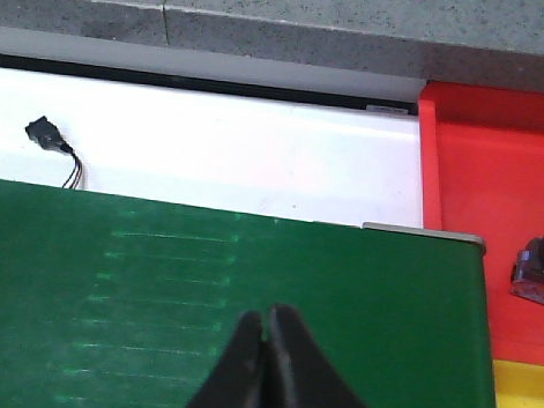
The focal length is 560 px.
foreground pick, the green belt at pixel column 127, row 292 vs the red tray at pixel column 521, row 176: the green belt
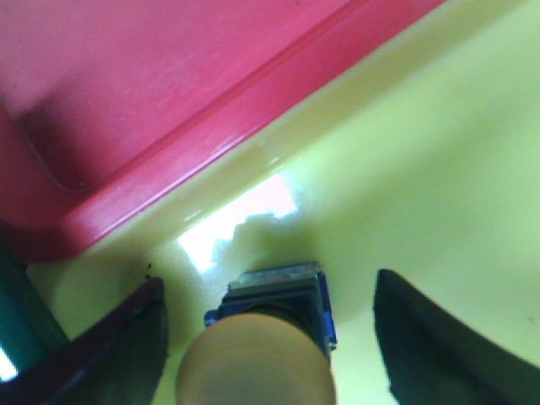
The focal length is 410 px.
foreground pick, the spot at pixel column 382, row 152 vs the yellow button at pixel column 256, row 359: the yellow button at pixel column 256, row 359
